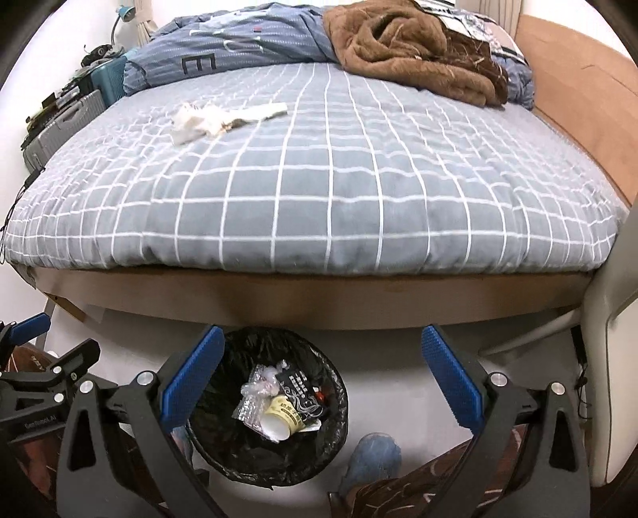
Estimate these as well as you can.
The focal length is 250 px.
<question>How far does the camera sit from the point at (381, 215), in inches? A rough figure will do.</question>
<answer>9 inches</answer>
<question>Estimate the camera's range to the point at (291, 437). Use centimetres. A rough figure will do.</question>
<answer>42 centimetres</answer>
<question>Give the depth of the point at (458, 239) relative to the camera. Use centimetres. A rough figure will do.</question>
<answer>22 centimetres</answer>
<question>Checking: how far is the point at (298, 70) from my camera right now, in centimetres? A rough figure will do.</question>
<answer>63 centimetres</answer>
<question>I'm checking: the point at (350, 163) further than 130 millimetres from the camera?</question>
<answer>Yes</answer>
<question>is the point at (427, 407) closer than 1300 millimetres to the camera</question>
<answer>Yes</answer>
